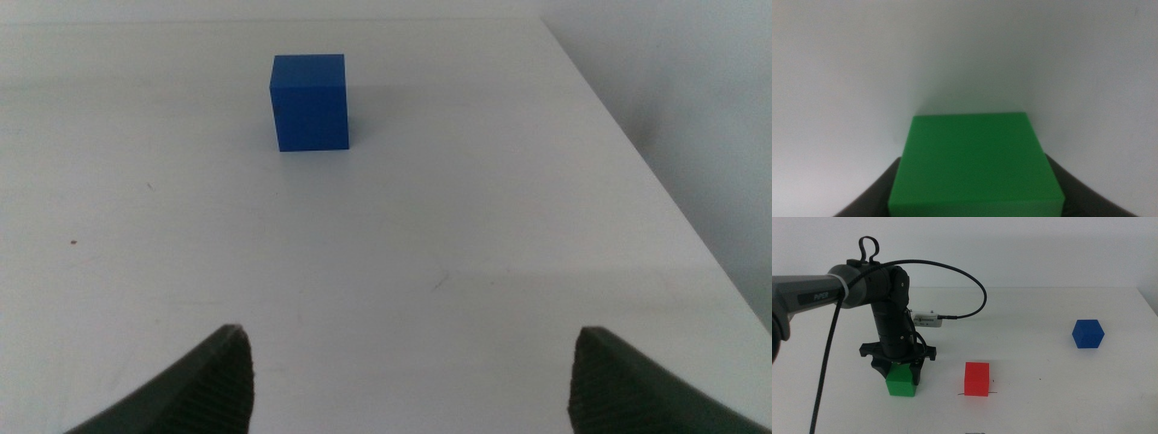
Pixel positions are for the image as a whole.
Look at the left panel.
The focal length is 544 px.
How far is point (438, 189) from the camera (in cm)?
35.8
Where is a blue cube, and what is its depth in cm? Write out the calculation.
Position in the image: (310, 103)
Opposite edges: (307, 55), (309, 150)
Size in the image = √((309 − 307)² + (150 − 55)²) = 95 px
Actual size ≈ 7.1 cm
Distance from the camera = focal length × actual size ÷ size in the image = 544 × 7.1 ÷ 95 = 40.7 cm
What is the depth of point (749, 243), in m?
0.47
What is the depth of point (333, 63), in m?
0.40
